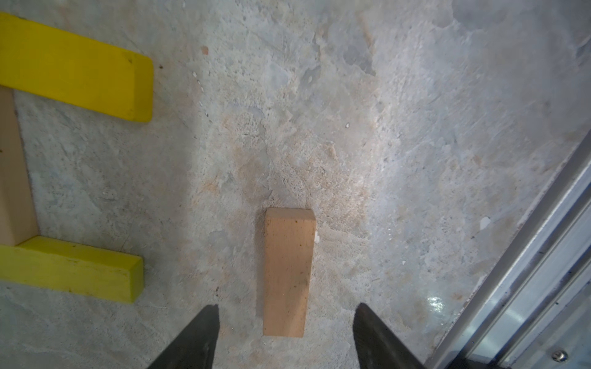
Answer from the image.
How much jaw opening does the loose tan block near (x=288, y=271) require? approx. 2.9 centimetres
I need the length of the loose tan block near (x=288, y=271). approx. 8.7 centimetres
